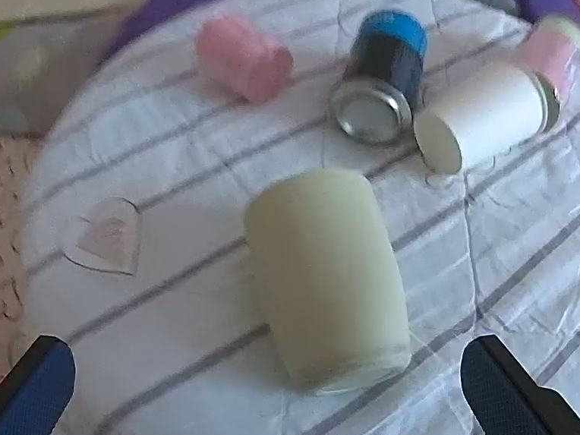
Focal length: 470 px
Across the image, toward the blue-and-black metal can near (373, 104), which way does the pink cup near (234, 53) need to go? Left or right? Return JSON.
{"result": "right"}
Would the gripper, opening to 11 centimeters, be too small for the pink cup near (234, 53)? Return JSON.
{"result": false}
